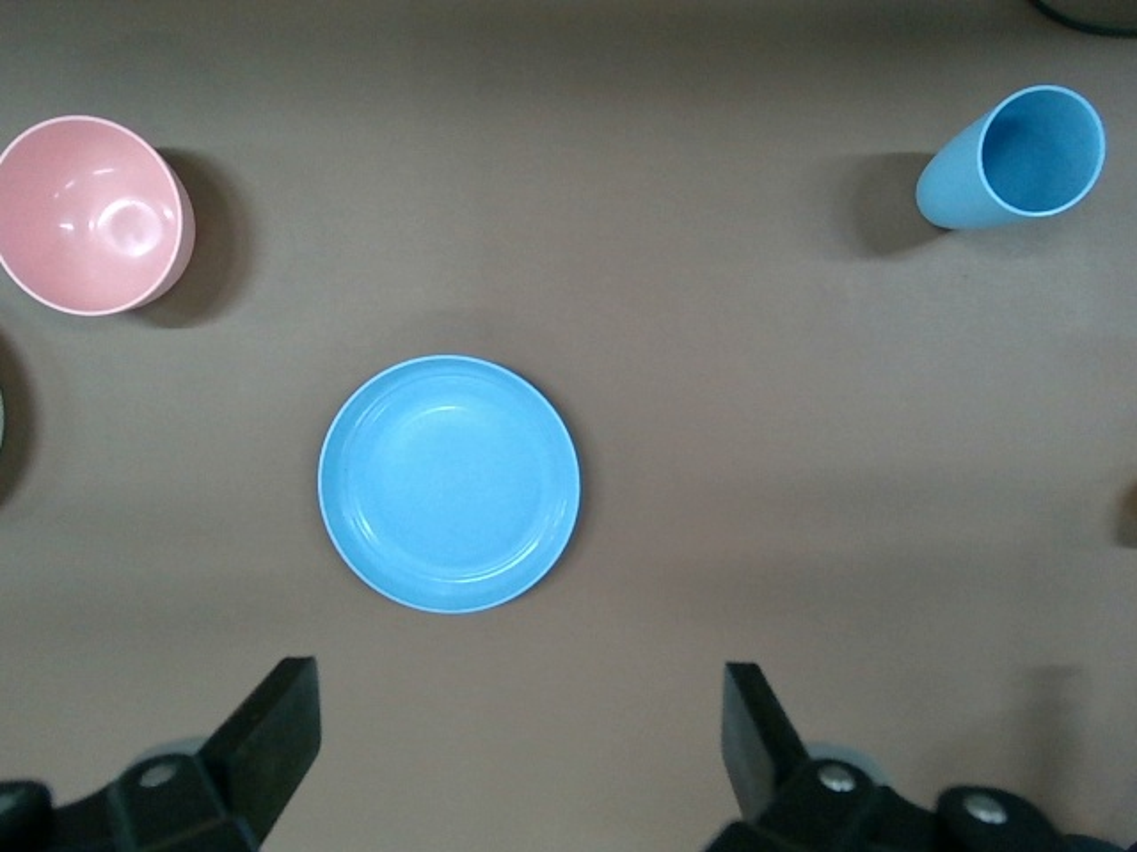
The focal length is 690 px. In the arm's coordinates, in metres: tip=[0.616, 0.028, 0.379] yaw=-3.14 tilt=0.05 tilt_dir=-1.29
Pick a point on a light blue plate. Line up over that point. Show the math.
Light blue plate: pixel (450, 483)
Spot straight below the gripper: (561, 472)
Gap right in the image: about -0.088 m
Gap up in the image: about -0.009 m
Image right, in the arm's axes = (cos(yaw), sin(yaw)) = (cos(-3.14), sin(-3.14)) = (-1.000, -0.002)
Image up, in the arm's axes = (-sin(yaw), cos(yaw)) = (0.002, -1.000)
Move = gap right * image right + gap up * image up = -0.088 * (-1.000, -0.002) + (-0.009) * (0.002, -1.000) = (0.088, 0.009) m
New position = tip + move = (0.616, 0.028) + (0.088, 0.009) = (0.704, 0.037) m
Distance to move = sqrt(0.088^2 + 0.009^2) = 0.088 m
Lined up before the move (within 0.02 m)? 0.088 >= 0.02, so no
